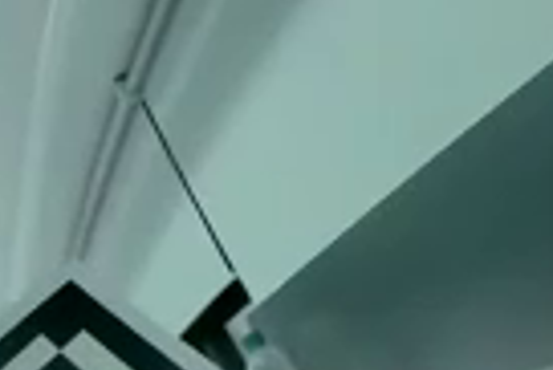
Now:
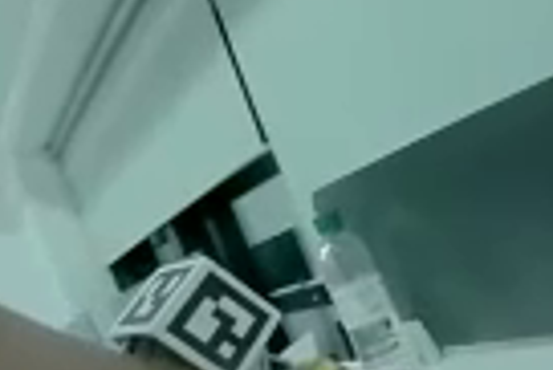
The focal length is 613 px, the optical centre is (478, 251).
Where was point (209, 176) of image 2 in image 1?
[192, 306]
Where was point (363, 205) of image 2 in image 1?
[283, 318]
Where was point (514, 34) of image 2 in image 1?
[395, 155]
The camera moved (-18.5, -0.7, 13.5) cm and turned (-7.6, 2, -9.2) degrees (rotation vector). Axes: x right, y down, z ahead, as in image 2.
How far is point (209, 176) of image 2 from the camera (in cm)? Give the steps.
In image 1: (192, 306)
Lens distortion: too large to triangulate
Depth by eye ~ 158.1 cm
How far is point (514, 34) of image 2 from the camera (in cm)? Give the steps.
In image 1: (395, 155)
Lens distortion: too large to triangulate
Depth by eye ~ 83.8 cm
